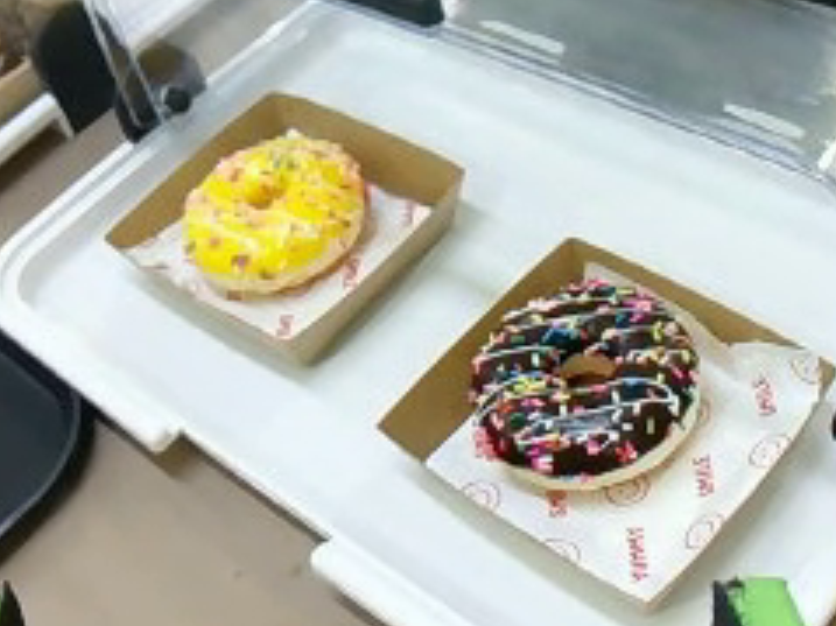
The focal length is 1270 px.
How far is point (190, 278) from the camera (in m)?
0.622
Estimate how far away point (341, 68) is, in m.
0.742
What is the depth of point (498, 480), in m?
0.500
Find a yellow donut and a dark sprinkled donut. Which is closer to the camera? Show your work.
Yellow donut: pixel (274, 215), depth ≈ 61.1 cm
Dark sprinkled donut: pixel (582, 382), depth ≈ 50.2 cm
Comparison: 50.2 < 61.1
Closer: dark sprinkled donut
